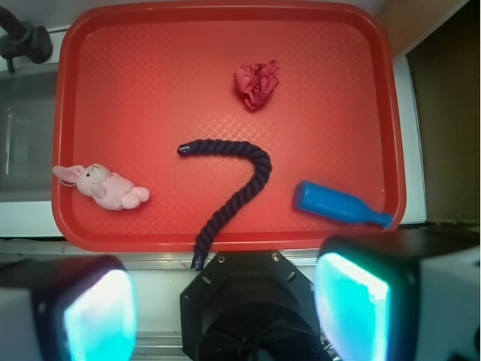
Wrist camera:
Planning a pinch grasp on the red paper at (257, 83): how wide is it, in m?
0.048 m.
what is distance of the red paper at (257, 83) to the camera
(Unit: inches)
11.1 in.
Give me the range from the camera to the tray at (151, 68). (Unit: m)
0.299 m.
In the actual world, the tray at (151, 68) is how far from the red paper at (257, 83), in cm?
13.2 cm.
